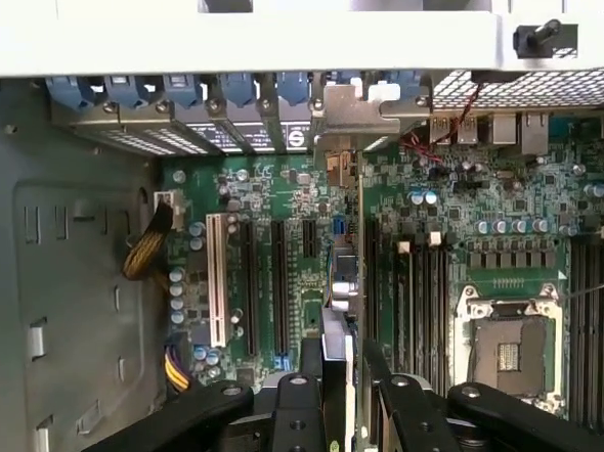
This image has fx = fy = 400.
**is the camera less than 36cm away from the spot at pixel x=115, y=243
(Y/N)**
Y.

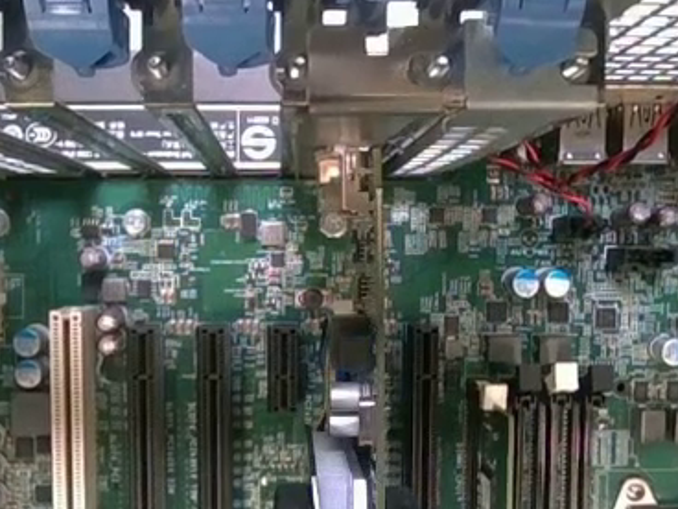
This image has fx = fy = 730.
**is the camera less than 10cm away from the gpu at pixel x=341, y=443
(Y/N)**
N.

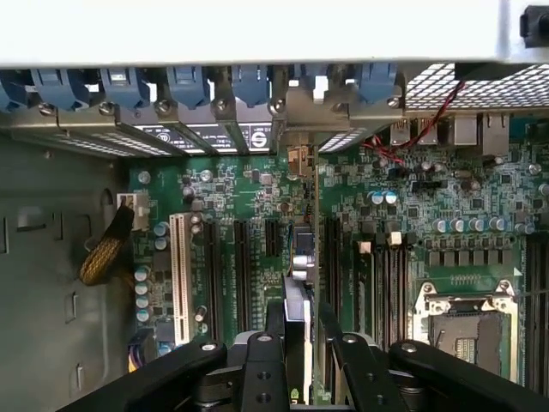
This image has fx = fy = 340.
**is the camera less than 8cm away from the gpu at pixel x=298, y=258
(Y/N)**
N.

